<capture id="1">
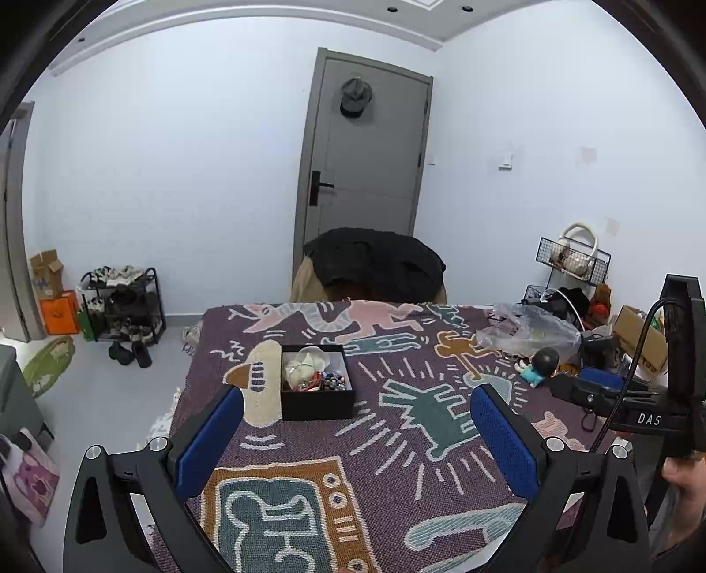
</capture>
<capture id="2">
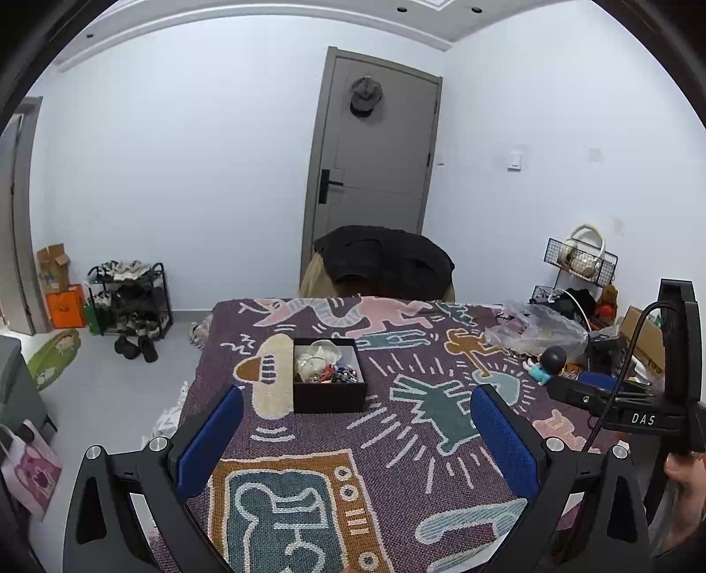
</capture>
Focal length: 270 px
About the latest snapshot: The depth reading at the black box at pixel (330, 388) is 352 mm.
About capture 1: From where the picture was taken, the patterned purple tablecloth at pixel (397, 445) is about 340 mm away.
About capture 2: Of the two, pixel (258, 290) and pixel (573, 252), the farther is pixel (258, 290).
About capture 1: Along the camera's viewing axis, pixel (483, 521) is 224 mm out.
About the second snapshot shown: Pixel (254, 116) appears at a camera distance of 1323 mm.
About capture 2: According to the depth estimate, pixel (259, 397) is 378 mm from the camera.
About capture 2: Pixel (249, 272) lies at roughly 1797 mm from the camera.
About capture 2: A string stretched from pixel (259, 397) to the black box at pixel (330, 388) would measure 118 mm.
